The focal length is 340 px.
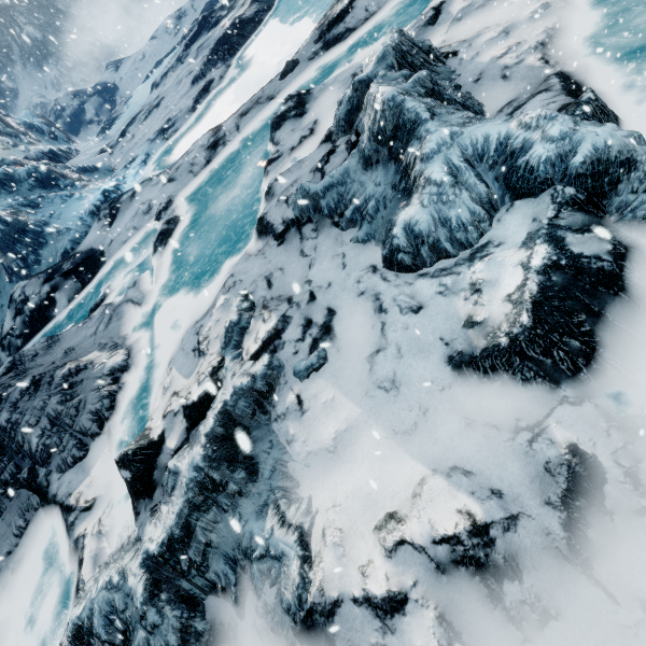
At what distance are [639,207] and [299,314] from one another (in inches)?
146

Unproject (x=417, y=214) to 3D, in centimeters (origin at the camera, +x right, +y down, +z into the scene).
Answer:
(112, -129, 417)

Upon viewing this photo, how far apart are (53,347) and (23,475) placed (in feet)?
13.1

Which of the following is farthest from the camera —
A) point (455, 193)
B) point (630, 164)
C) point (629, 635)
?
point (455, 193)

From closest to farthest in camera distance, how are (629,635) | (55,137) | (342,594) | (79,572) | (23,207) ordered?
(629,635), (342,594), (79,572), (23,207), (55,137)

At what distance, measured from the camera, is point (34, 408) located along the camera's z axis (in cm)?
694

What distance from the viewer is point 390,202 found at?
15.9 feet

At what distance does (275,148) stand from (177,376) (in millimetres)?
6411

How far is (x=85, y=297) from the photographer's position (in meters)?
12.1

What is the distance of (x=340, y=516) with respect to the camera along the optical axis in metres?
3.30

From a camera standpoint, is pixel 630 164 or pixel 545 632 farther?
pixel 630 164

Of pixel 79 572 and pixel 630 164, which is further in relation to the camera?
pixel 79 572

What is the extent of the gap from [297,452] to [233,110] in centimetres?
1520

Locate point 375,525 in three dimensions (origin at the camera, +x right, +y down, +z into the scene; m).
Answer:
(0.46, 1.81, 3.07)

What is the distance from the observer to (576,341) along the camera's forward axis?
2.87m

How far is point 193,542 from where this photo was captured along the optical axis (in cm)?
377

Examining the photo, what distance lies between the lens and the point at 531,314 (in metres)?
2.96

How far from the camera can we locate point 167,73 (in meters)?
29.3

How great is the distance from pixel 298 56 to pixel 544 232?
11.5 metres

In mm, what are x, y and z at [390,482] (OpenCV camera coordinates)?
(629, 1507, 3247)

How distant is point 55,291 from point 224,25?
24182mm

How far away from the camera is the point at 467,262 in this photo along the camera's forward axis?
3.78 m

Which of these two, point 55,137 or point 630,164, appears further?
point 55,137
